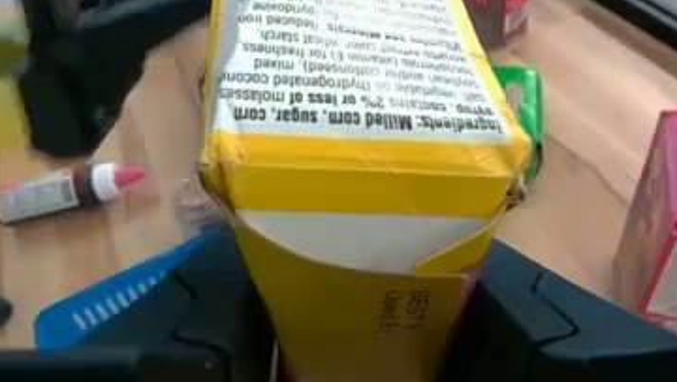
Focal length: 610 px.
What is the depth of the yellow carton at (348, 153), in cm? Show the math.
Physical size ≈ 3.3 cm
Endpoints: (202, 153), (527, 153)
Size in pixels = 527 − 202 = 325 px
Depth = focal length × physical size ÷ size in pixels = 610 × 3.3 ÷ 325 = 6.2 cm
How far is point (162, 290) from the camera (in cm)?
7.0
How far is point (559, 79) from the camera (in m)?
0.482
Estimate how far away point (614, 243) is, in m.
0.376
